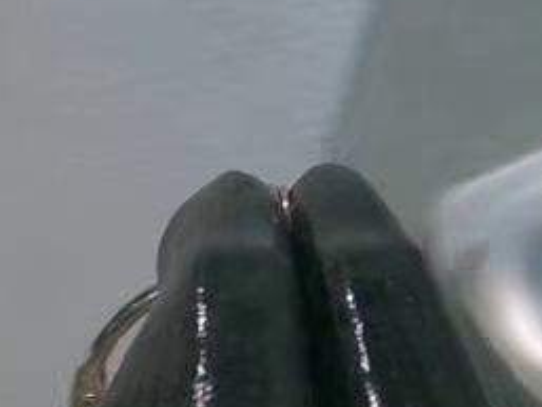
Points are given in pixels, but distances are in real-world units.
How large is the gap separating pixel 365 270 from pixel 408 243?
13 millimetres

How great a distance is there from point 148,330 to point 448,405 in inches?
0.93

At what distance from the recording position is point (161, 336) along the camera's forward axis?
6.8 cm

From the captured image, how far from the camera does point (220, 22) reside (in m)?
0.178

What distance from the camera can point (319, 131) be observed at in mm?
155

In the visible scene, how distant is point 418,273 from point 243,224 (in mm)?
17

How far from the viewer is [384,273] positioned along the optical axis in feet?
0.241

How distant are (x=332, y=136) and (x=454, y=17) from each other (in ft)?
0.104

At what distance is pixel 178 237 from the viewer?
0.085 metres

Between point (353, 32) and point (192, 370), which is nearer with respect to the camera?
point (192, 370)

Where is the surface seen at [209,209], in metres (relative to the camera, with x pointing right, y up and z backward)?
(-0.006, -0.001, -0.088)

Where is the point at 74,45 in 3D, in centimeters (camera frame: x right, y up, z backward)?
(-5.1, 4.1, -21.9)

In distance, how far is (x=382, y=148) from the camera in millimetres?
140

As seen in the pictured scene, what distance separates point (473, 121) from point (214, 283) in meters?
0.068

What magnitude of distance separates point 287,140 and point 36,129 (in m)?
0.095

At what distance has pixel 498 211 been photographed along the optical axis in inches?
4.54

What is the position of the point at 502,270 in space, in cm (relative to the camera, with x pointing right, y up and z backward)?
(3.0, -0.9, -11.5)

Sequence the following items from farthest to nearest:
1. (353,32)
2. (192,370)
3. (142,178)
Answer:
(142,178) > (353,32) > (192,370)

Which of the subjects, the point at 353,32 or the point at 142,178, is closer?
the point at 353,32

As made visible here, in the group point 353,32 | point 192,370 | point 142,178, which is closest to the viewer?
point 192,370

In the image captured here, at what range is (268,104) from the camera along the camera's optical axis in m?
0.165

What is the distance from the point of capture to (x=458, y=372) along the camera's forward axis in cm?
6.6
